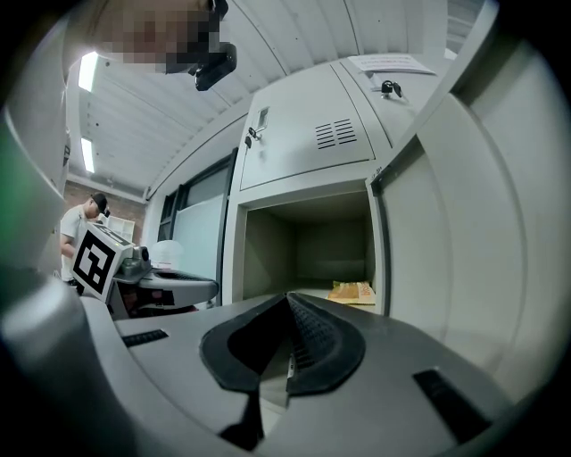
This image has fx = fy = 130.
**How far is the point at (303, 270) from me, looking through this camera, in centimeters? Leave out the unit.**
59.6

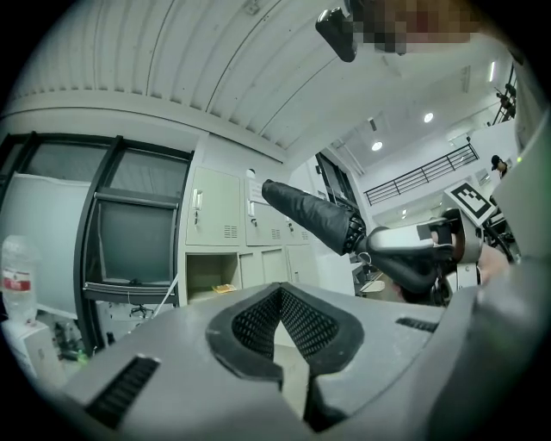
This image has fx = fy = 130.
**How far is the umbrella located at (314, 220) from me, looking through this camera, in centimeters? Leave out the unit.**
19.7

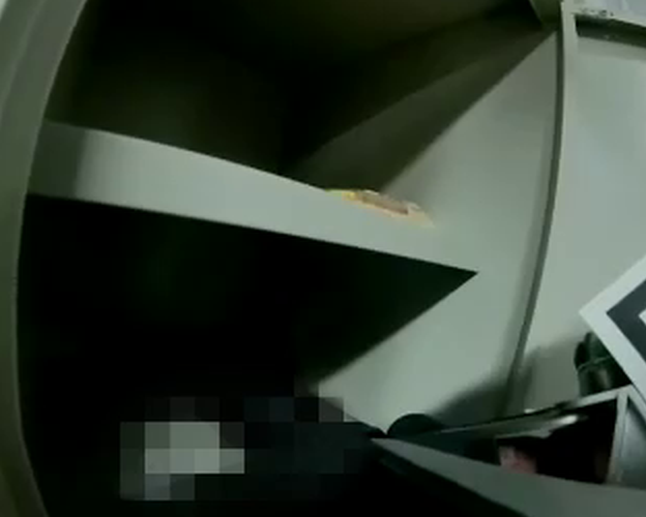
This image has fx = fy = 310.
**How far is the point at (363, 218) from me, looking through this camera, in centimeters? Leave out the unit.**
14.7

